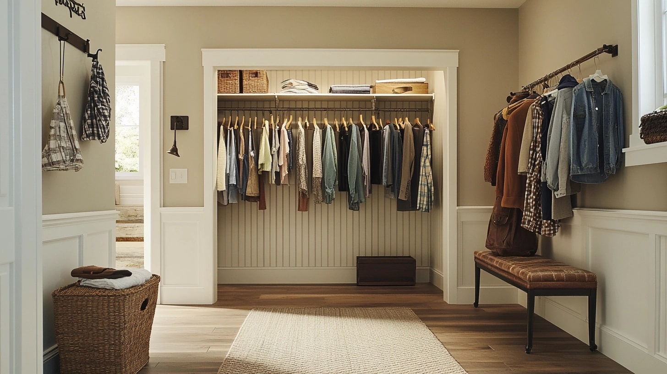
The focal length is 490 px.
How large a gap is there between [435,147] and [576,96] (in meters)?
2.23

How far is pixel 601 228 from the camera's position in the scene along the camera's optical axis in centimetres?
295

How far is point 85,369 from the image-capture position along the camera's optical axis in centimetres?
238

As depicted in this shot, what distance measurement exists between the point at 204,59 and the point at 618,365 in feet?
12.3

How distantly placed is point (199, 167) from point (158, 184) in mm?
378

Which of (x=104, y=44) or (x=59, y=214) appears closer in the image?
(x=59, y=214)

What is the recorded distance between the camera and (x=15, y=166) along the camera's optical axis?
1654 mm

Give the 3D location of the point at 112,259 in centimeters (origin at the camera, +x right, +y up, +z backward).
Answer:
(-141, -47, -313)

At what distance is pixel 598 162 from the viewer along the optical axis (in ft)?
9.00

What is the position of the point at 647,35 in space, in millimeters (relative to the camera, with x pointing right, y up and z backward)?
(1672, 805, -2600)

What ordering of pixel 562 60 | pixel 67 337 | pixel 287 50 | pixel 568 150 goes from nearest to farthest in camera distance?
pixel 67 337 < pixel 568 150 < pixel 562 60 < pixel 287 50

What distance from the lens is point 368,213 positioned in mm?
5277

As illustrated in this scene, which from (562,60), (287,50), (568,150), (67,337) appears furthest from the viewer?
(287,50)

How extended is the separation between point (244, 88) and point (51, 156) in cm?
272

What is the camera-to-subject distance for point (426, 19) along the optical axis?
4340 millimetres

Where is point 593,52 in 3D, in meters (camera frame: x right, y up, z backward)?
(1.55, 0.80, -2.91)

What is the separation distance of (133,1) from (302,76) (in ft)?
5.91

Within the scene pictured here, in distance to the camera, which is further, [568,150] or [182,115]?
[182,115]

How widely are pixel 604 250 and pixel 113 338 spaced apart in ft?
9.07

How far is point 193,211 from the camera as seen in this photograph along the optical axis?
425 cm

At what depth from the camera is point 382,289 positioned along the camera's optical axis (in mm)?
4832

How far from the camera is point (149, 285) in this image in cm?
258
